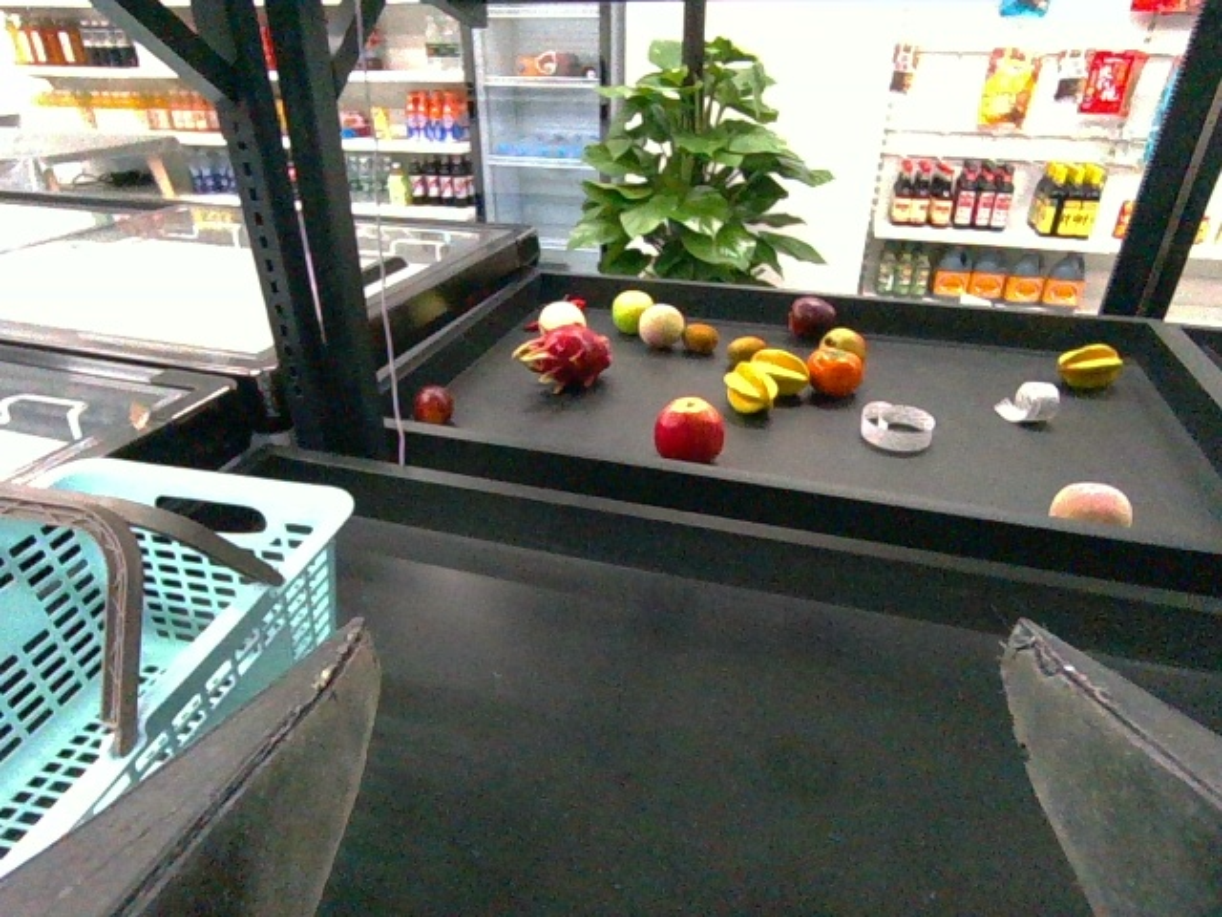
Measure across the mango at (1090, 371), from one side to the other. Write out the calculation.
Real size: about 7.7 cm
Edge pixels: (1083, 345), (1097, 391)
Apparent size = sqrt((1097 - 1083)^2 + (391 - 345)^2) = 48 px
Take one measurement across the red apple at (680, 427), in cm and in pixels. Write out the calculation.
Real size: about 9.1 cm
Edge pixels: (656, 424), (724, 433)
Apparent size = sqrt((724 - 656)^2 + (433 - 424)^2) = 69 px
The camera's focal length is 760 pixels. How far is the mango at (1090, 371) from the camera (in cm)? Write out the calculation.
Depth = focal length * real size / apparent size = 760 * 7.7 / 48 = 121.9 cm
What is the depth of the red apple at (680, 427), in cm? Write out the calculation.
Depth = focal length * real size / apparent size = 760 * 9.1 / 69 = 100.2 cm
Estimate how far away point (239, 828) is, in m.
0.069
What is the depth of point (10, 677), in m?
0.590
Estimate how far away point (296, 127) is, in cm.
77.1
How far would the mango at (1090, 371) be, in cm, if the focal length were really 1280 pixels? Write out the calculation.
Depth = focal length * real size / apparent size = 1280 * 7.7 / 48 = 205.3 cm
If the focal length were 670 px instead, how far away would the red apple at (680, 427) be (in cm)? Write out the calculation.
Depth = focal length * real size / apparent size = 670 * 9.1 / 69 = 88.4 cm
